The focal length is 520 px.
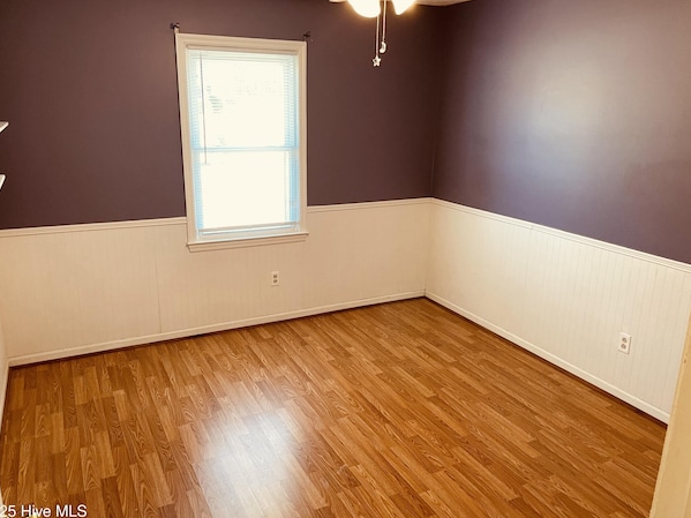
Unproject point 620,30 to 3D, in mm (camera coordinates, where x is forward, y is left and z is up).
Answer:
(3038, -1576, 1312)

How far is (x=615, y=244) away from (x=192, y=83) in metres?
2.99

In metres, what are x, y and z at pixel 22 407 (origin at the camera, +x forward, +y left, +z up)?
(3.05, 1.89, -0.87)

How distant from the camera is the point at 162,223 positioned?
379 cm

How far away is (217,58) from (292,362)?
2.22 metres

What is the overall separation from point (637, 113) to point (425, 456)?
7.35ft

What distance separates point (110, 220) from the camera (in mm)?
3629

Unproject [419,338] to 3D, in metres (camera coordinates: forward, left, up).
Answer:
(4.14, -0.58, -0.63)

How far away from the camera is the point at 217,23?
143 inches

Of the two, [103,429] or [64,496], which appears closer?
[64,496]

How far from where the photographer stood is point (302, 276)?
14.5ft

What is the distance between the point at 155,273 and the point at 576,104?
3108 mm

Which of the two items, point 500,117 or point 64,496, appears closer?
point 64,496

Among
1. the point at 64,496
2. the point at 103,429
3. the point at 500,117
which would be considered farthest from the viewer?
the point at 500,117

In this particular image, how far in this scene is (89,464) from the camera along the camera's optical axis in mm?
2584

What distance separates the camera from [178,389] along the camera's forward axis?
10.8 ft

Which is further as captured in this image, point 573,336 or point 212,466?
point 573,336

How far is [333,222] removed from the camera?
4.43 metres

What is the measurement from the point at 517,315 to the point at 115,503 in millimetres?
2971

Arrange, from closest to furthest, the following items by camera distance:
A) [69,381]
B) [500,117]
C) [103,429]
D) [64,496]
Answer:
[64,496] → [103,429] → [69,381] → [500,117]

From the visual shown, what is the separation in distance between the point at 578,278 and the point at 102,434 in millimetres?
3050

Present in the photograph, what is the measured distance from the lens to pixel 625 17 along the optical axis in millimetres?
2999

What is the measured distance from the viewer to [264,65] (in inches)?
153
